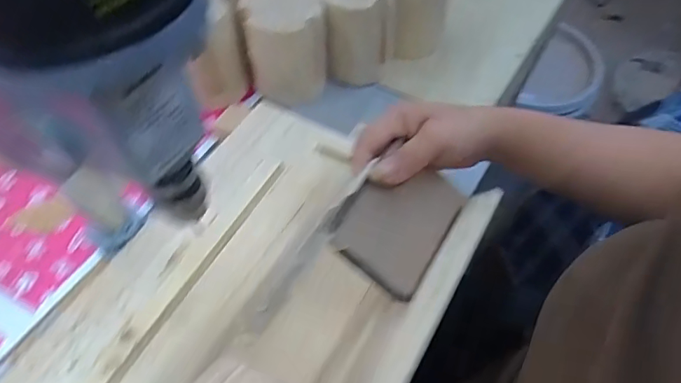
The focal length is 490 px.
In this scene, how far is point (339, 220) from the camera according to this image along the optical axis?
319 mm

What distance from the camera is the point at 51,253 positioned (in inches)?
18.61

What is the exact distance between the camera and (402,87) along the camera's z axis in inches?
22.51

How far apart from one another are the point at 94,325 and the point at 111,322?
1.3 cm

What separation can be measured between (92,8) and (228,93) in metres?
0.391

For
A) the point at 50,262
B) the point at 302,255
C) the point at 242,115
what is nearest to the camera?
the point at 302,255

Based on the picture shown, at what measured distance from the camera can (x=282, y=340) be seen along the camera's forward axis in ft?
1.093

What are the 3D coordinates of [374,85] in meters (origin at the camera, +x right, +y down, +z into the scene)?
(0.040, -0.121, 0.573)

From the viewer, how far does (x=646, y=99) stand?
150.2cm

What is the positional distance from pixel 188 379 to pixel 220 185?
0.545ft

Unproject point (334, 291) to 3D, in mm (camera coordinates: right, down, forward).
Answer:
(-4, 70, 342)

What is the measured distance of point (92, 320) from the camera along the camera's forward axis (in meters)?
0.398

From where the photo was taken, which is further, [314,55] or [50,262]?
[314,55]

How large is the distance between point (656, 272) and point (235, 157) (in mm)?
372

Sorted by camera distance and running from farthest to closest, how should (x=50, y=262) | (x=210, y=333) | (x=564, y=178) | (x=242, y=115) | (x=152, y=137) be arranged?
1. (x=242, y=115)
2. (x=50, y=262)
3. (x=210, y=333)
4. (x=564, y=178)
5. (x=152, y=137)

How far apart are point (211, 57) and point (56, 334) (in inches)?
11.26

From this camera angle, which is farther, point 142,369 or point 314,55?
point 314,55

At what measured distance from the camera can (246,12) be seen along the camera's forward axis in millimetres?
497

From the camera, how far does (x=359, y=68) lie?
21.86 inches

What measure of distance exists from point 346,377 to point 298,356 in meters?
0.036

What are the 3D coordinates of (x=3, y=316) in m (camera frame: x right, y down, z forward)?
(-0.276, 0.105, 0.436)

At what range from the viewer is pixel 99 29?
0.522 ft

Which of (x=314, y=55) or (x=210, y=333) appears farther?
(x=314, y=55)
